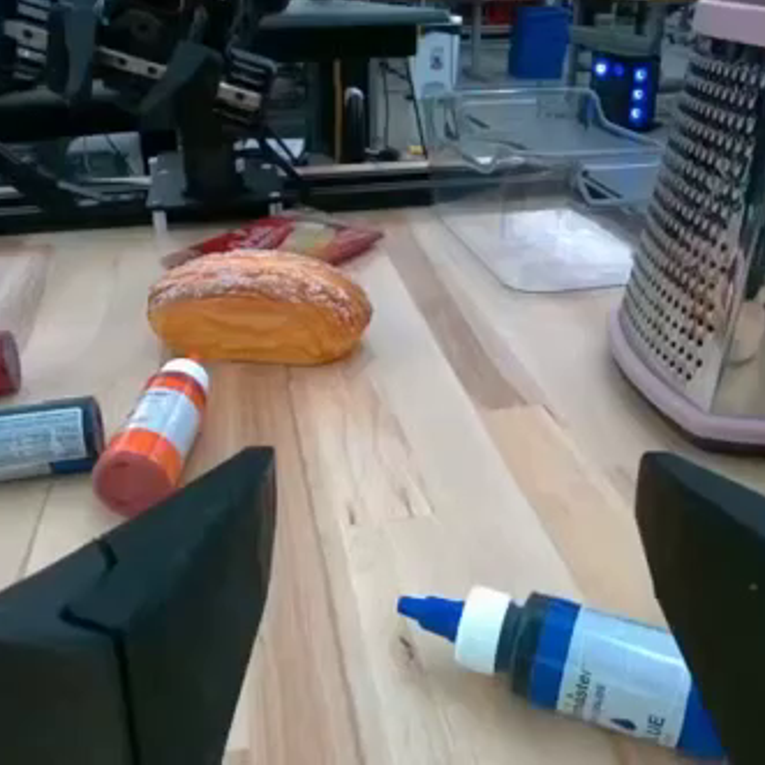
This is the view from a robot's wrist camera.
Prompt: Which vertical line of a 3x3 composition grid lies farther from the small blue-capped bottle near <590, 664>: right or left?
Response: left

Prompt: If this photo were rotated a full 360 degrees, would the small blue-capped bottle near <590, 664> end up to the left or right of the blue cap near <431, 611>?
Response: right

